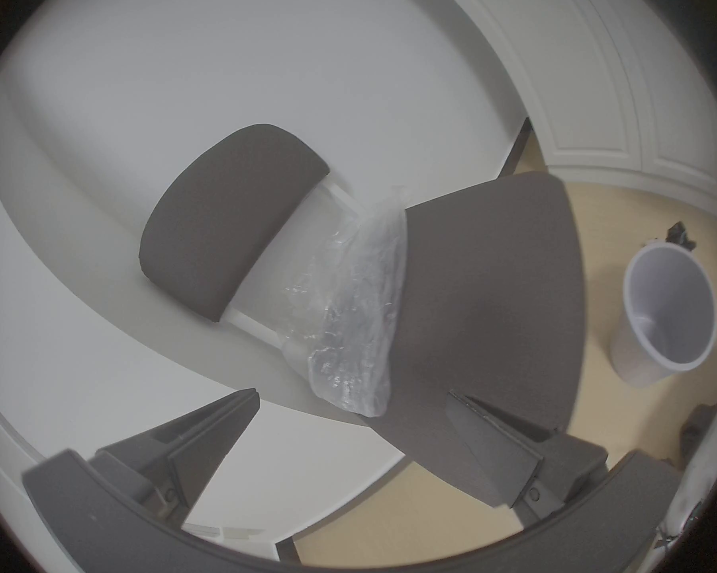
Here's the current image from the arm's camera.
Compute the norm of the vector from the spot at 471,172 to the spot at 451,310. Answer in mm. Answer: The distance is about 734 mm.
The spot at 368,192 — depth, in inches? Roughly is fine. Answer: Depth: 21 in.
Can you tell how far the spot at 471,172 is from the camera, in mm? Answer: 678 mm.
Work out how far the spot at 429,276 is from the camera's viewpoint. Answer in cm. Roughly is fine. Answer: It's 27 cm away.
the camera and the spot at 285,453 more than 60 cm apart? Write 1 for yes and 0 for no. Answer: 0
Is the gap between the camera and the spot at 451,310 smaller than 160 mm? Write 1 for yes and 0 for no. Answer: 0
